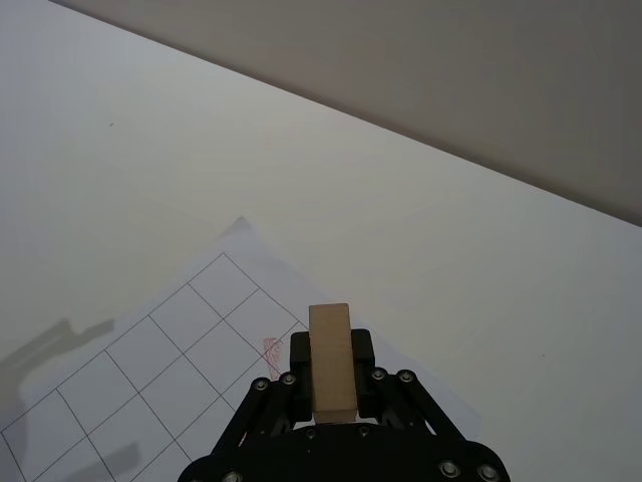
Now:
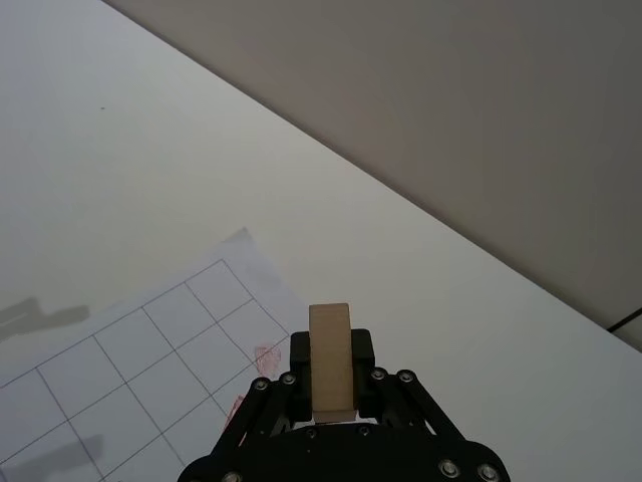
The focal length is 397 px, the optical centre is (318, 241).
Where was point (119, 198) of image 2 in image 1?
[121, 210]
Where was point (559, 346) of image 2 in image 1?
[629, 288]
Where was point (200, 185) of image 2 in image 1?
[196, 181]
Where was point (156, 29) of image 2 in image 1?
[147, 35]
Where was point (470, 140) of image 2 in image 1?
[478, 64]
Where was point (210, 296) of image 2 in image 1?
[214, 293]
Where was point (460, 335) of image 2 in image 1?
[499, 293]
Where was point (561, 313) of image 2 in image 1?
[628, 247]
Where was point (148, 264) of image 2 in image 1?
[152, 271]
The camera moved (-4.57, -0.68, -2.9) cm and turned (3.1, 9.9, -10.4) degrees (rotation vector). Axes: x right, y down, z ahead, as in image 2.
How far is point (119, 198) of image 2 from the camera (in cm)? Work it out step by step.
Same point in image 1: (121, 210)
Lens distortion: small
With the camera's turn undone = (121, 210) rotated by (-3.1, -9.9, 10.4) degrees = (37, 184)
Parallax in x = 37 - 119 = -82 px
Pixels from centre = 37 - 318 = -281 px
Depth = (focal length × move right - pixels from centre × move ahead) / parallax = (397 × (-4.57) - (-281) × (-2.9)) / (-82) = (-1814.29 - 814.9) / (-82) = -2629.19 / (-82) = 32.1 cm
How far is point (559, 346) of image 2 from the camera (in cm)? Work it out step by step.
Same point in image 1: (629, 288)
Lens distortion: small
With the camera's turn undone = (629, 288) rotated by (-3.1, -9.9, 10.4) degrees = (520, 348)
Parallax in x = 520 - 559 = -39 px
Pixels from centre = 520 - 318 = 202 px
Depth = (focal length × move right - pixels from centre × move ahead) / parallax = (397 × (-4.57) - 202 × (-2.9)) / (-39) = (-1814.29 - (-585.8)) / (-39) = -1228.49 / (-39) = 31.5 cm
